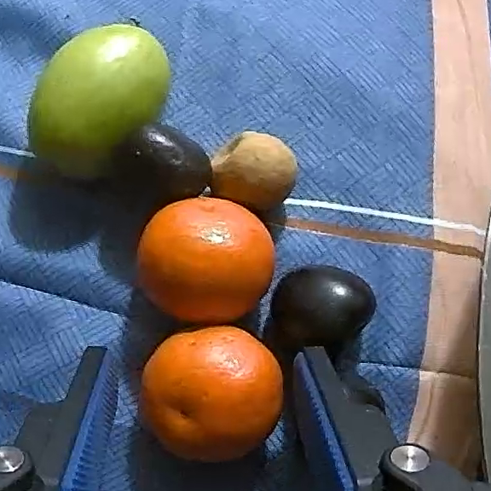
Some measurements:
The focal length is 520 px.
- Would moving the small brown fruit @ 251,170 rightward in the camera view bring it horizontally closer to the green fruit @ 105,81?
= no
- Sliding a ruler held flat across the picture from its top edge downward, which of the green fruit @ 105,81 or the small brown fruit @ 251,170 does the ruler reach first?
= the green fruit
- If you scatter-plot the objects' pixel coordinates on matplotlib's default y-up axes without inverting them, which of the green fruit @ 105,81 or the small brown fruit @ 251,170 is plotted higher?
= the small brown fruit
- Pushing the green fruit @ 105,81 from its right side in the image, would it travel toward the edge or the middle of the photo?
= the edge
